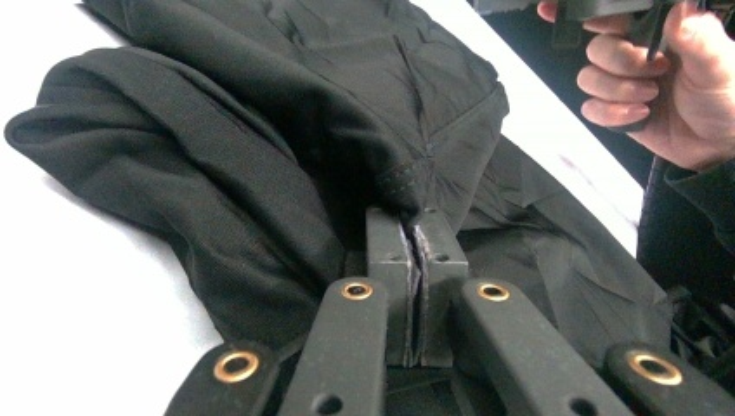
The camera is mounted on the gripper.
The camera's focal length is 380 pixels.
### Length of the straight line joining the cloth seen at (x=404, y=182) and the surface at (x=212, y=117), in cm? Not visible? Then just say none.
About 5.2 cm.

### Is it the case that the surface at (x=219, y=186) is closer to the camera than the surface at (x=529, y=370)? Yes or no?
No.

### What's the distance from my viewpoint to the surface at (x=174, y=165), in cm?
About 8.6 cm.

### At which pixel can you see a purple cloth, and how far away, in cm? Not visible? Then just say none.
none

